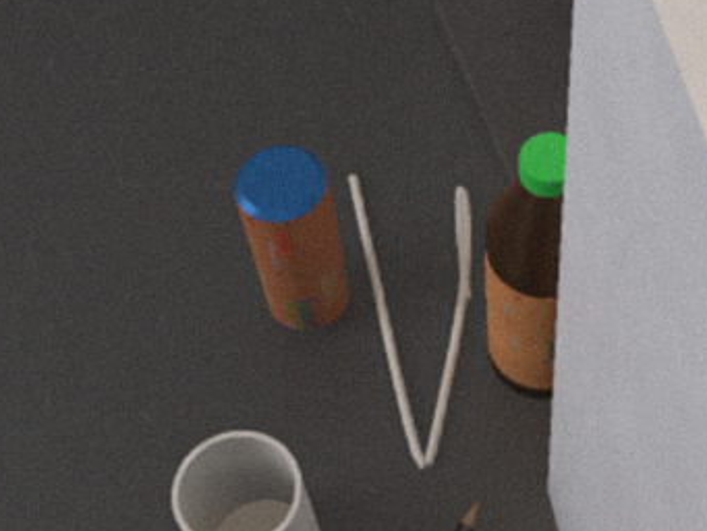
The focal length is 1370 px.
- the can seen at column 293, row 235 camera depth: 776 mm
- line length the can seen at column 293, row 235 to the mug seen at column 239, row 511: 169 mm
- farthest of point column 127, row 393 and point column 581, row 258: Point column 127, row 393
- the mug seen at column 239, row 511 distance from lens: 809 mm
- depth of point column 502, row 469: 810 mm
